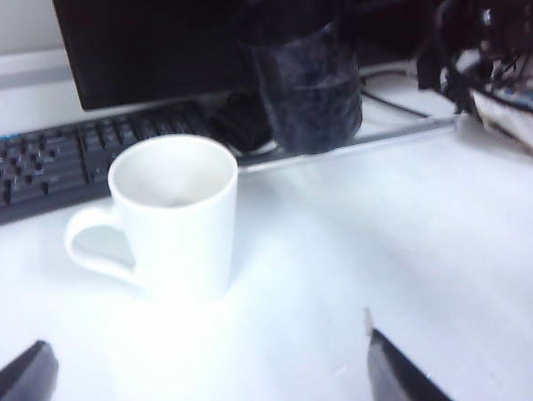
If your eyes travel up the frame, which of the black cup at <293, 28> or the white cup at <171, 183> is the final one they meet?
The black cup
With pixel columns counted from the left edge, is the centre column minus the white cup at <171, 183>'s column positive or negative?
Positive
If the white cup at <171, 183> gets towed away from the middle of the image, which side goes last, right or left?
Right
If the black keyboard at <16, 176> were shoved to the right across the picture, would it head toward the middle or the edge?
The middle
